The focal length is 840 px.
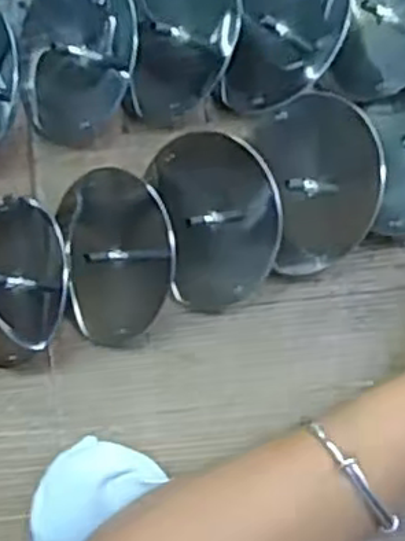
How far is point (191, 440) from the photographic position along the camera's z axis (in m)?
0.426

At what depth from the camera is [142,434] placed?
42.5 cm

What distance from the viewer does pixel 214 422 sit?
42.8 cm

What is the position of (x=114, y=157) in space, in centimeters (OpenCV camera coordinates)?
(-4.8, -5.9, 45.6)

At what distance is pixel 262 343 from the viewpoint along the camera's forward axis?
1.427 feet

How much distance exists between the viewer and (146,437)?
42.5cm

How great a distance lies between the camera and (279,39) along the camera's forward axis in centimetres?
44.2

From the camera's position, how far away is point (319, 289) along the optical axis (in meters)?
0.442

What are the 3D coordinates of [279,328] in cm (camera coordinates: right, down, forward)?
(3.9, 3.1, 43.6)

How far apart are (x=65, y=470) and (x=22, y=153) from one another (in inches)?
6.82

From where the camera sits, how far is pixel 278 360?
43.3cm

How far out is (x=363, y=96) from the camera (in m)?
0.438

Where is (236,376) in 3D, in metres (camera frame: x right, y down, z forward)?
(0.017, 0.056, 0.432)
